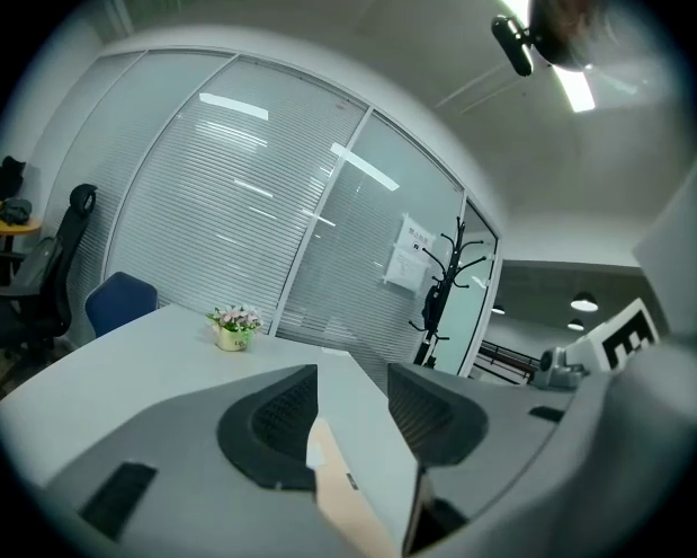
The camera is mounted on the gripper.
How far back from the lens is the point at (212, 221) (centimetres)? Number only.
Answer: 66.2
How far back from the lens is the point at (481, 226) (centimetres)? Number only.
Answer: 151.1
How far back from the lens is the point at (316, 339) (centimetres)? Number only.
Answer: 91.7
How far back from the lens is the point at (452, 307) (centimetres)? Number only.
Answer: 139.5
